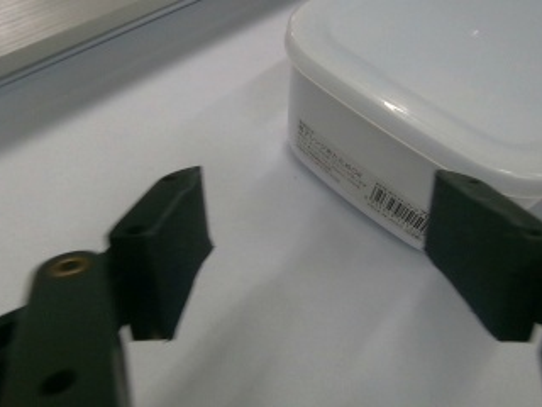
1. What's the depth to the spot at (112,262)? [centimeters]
7.7
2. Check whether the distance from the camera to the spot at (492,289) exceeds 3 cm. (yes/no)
yes
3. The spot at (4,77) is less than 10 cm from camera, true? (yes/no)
no
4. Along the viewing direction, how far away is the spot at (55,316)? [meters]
0.062
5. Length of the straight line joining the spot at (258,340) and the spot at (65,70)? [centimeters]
18.3
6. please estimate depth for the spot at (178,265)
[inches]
3.5
